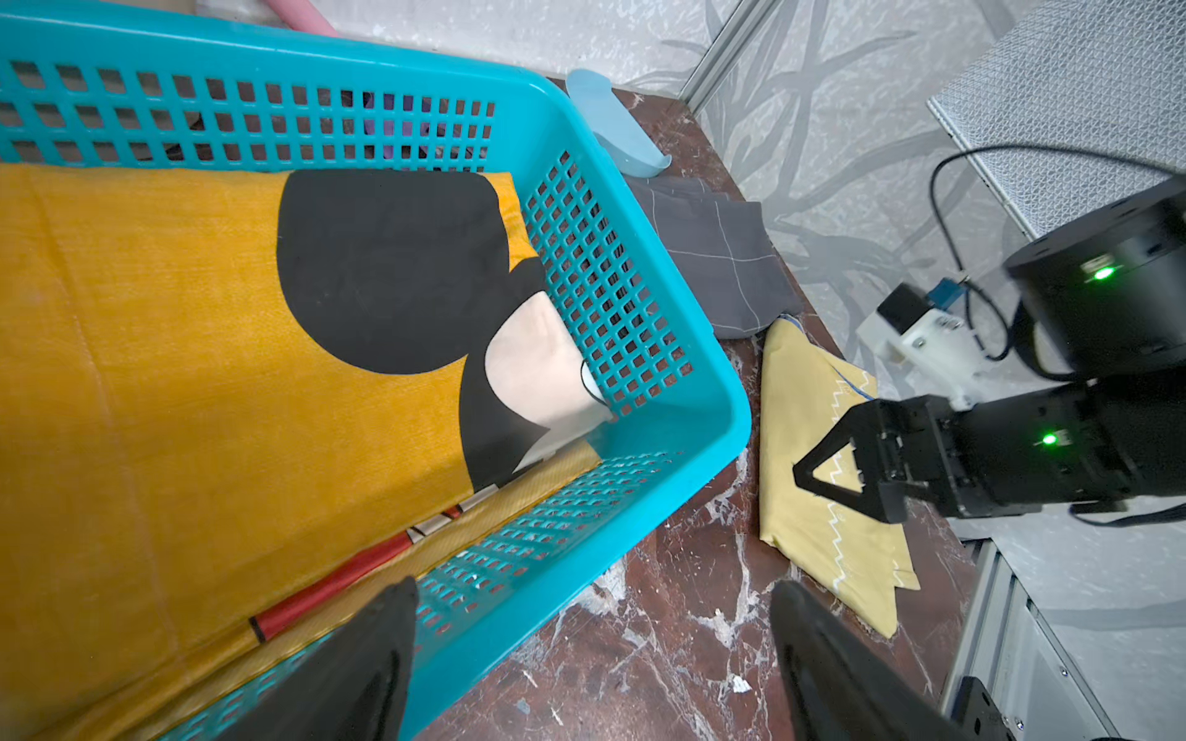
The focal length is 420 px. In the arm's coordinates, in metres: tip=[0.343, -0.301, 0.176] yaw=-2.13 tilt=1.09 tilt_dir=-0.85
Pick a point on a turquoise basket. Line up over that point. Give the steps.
Turquoise basket: at (694, 436)
Where the gripper would land: (508, 614)
Gap right in the image ≈ 0.105 m
Gap up in the image ≈ 0.085 m
Image right, in the arm's axes = (cos(yaw), sin(yaw)) = (cos(-2.13), sin(-2.13)) = (-0.531, -0.848)
Image up, in the arm's axes = (-sin(yaw), cos(yaw)) = (0.848, -0.531)
Move = gap right × image right + gap up × image up = 0.105 × (-0.531, -0.848) + 0.085 × (0.848, -0.531) = (0.016, -0.134) m
New position = tip + move = (0.343, -0.301) + (0.016, -0.134) = (0.359, -0.435) m
Distance to move = √(0.016² + (-0.134)²) = 0.135 m
Lined up already (within 0.02 m)? 0.135 ≥ 0.02, so no
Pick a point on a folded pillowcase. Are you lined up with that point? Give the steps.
Folded pillowcase: at (159, 352)
Where the gripper would land: (508, 614)
Gap right in the image ≈ -0.144 m
Gap up in the image ≈ 0.093 m
Image right, in the arm's axes = (cos(yaw), sin(yaw)) = (cos(-2.13), sin(-2.13)) = (-0.531, -0.848)
Image up, in the arm's axes = (-sin(yaw), cos(yaw)) = (0.848, -0.531)
Move = gap right × image right + gap up × image up = -0.144 × (-0.531, -0.848) + 0.093 × (0.848, -0.531) = (0.155, 0.073) m
New position = tip + move = (0.343, -0.301) + (0.155, 0.073) = (0.498, -0.228) m
Distance to move = √(0.155² + 0.073²) = 0.171 m
Lined up (within 0.02 m)? 0.171 ≥ 0.02, so no
